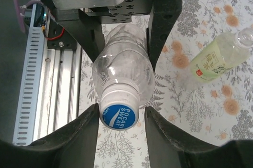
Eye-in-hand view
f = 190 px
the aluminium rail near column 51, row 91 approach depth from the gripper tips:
18.8 centimetres
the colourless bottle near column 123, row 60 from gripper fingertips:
4.4 centimetres
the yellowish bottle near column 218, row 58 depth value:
31.9 centimetres
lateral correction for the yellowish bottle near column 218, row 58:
16.3 centimetres to the right
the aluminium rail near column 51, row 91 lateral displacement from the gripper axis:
16.7 centimetres to the left
